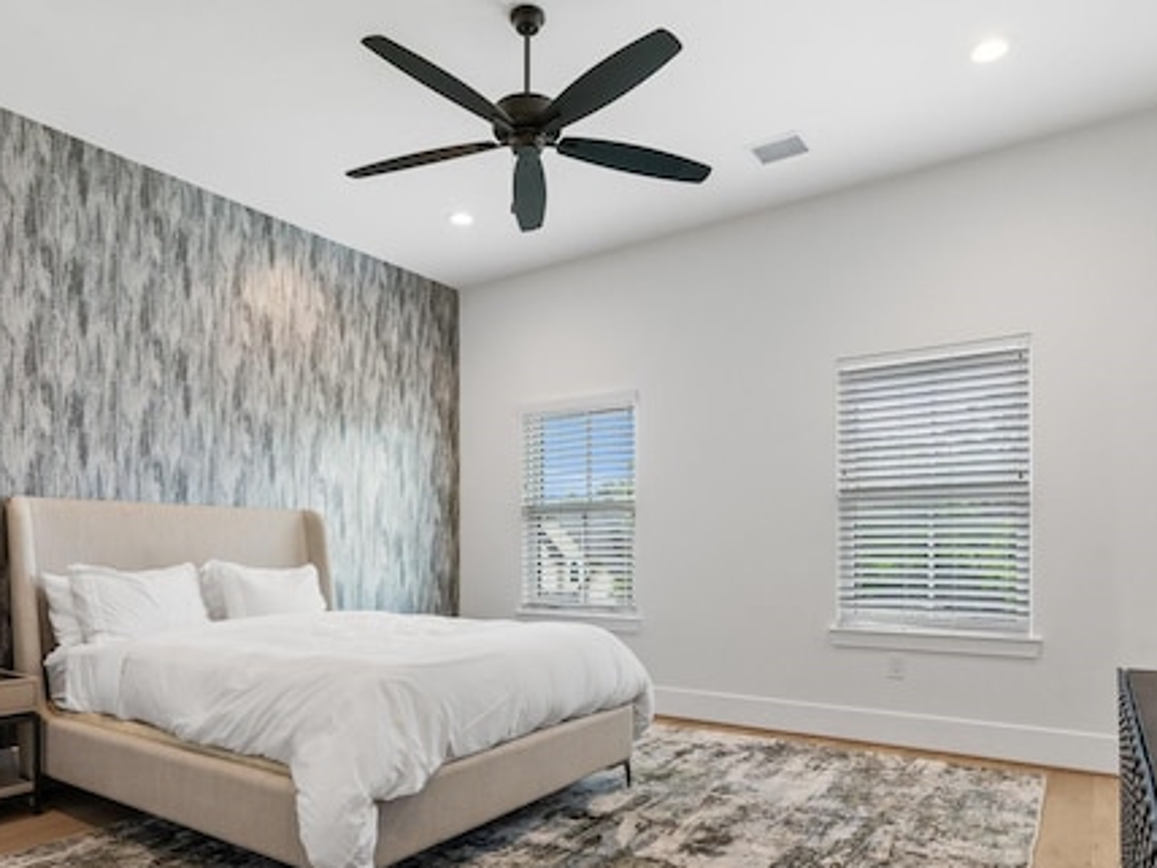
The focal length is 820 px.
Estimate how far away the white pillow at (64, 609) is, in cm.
356.2
